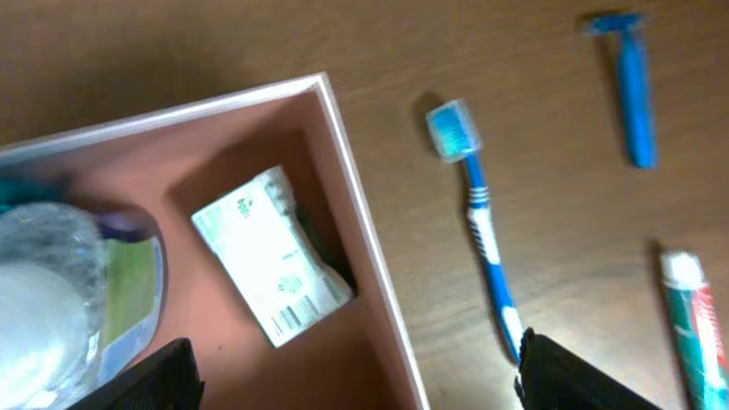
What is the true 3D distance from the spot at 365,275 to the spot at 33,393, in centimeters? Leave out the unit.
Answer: 13.9
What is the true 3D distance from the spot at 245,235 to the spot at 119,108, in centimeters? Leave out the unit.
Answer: 10.8
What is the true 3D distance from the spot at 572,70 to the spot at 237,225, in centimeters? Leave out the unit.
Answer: 26.2
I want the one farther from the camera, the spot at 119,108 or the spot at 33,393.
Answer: spot at 119,108
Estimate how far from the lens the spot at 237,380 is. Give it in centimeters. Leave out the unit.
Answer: 25.2
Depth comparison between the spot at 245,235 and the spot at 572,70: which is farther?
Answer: spot at 572,70
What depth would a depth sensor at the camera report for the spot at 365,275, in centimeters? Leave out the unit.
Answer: 22.0
